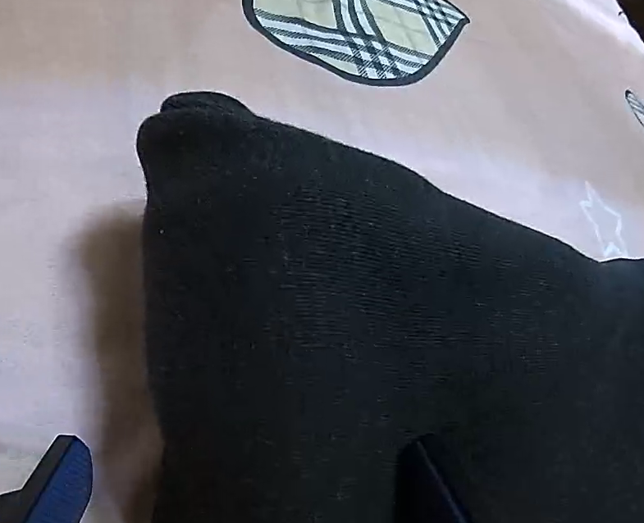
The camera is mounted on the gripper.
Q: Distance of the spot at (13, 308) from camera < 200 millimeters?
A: yes
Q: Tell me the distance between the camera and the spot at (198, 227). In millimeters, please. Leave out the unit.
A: 102
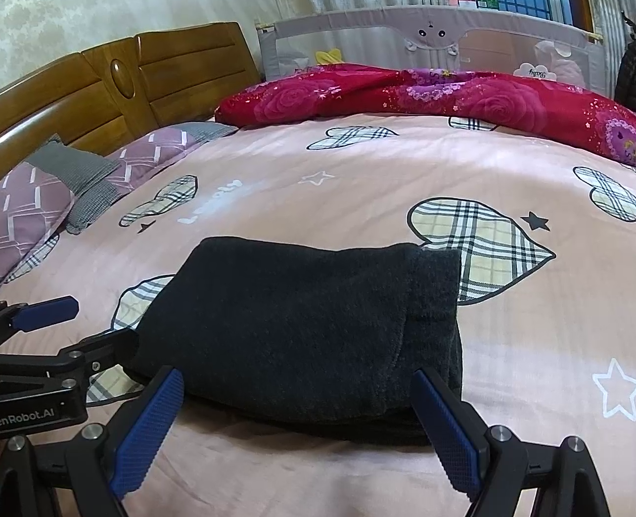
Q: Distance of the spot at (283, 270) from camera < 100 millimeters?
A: no
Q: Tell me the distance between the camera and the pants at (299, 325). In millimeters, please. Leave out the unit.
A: 182
